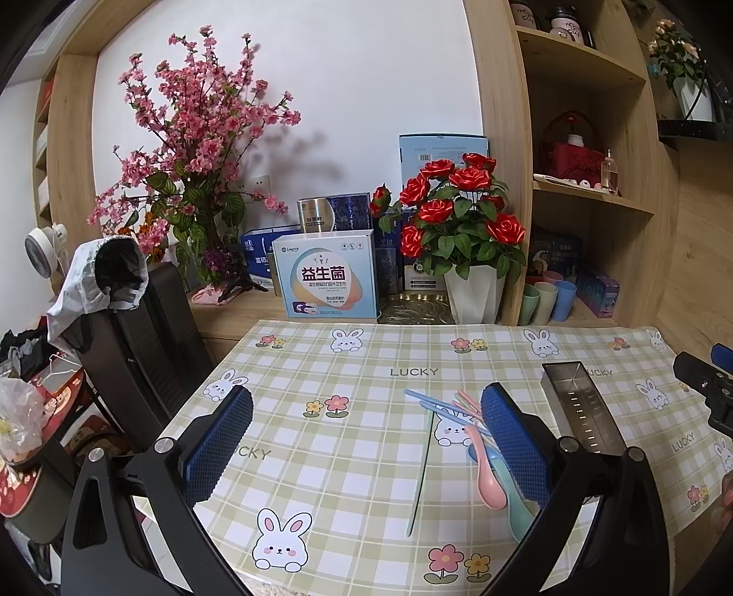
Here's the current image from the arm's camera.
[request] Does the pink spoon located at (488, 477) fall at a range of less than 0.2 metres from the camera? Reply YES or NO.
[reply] NO
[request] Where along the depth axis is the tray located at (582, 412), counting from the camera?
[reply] ~0.363 metres
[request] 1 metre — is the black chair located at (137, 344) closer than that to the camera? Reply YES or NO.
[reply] YES
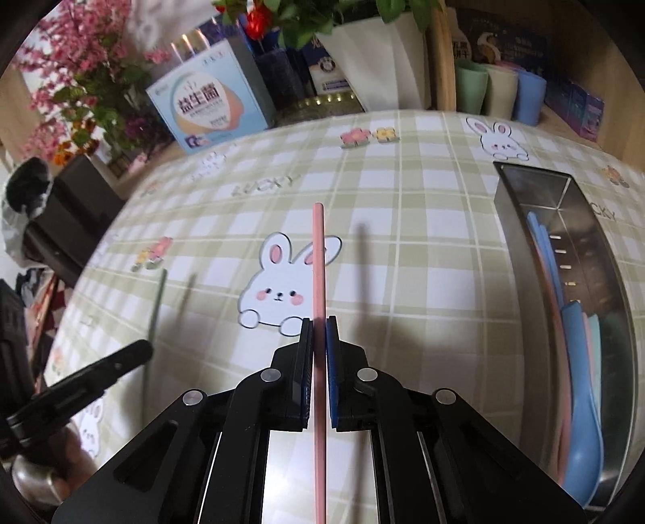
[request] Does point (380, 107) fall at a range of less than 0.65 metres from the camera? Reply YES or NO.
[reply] YES
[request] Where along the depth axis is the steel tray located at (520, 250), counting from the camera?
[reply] ~0.128 metres
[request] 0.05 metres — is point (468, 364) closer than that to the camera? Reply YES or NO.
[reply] NO
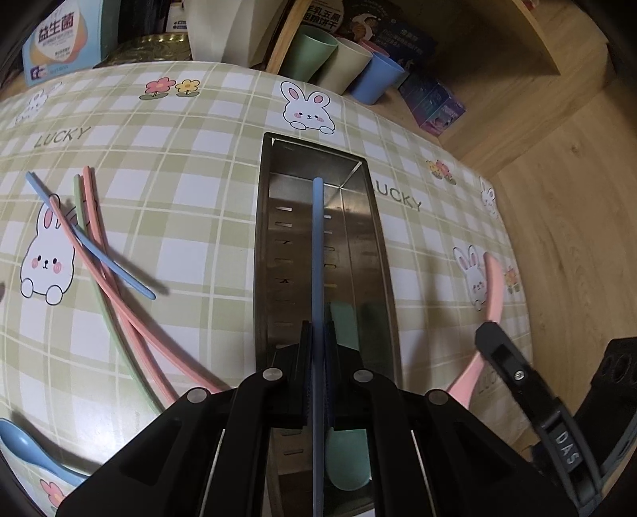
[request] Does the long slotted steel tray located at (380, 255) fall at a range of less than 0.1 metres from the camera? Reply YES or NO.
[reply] NO
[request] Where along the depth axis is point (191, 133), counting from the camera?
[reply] ~0.191 metres
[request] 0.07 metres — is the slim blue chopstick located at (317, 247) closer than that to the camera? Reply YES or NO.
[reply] NO
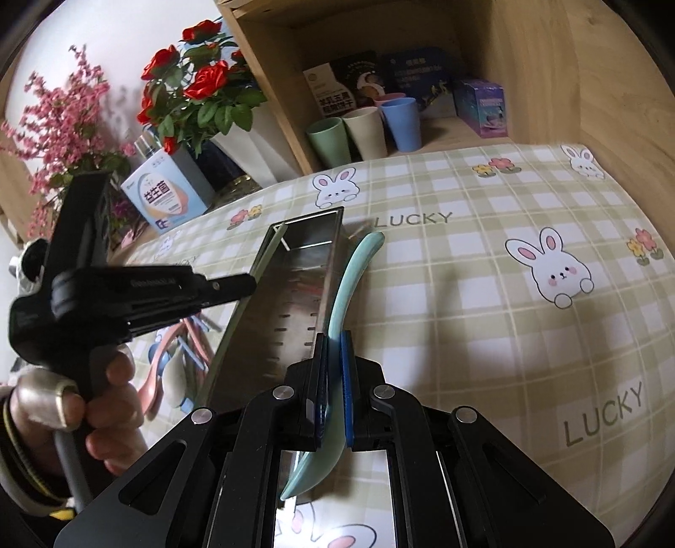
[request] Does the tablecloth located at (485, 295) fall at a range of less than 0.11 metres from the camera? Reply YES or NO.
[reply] NO
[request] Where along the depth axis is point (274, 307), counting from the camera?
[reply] ~0.271 metres
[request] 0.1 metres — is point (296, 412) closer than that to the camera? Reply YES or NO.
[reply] YES
